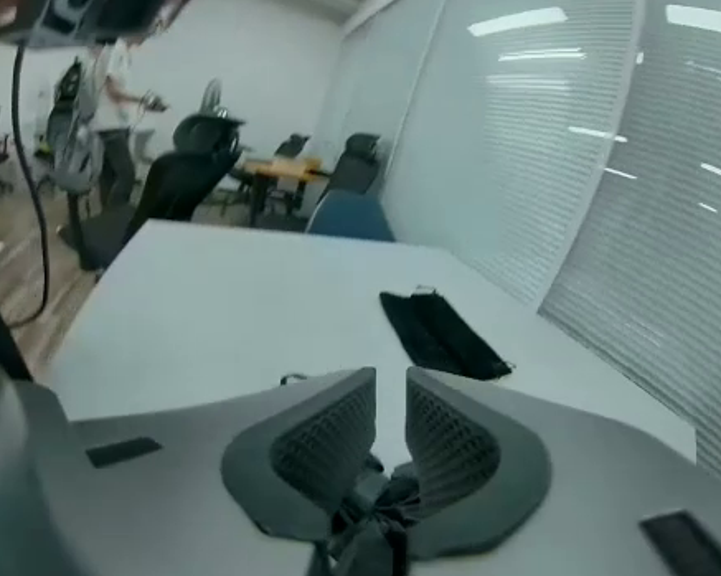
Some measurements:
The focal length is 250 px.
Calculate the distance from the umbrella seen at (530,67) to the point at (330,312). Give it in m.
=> I can't find the umbrella in this picture.
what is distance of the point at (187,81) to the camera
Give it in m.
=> Roughly 2.29 meters.
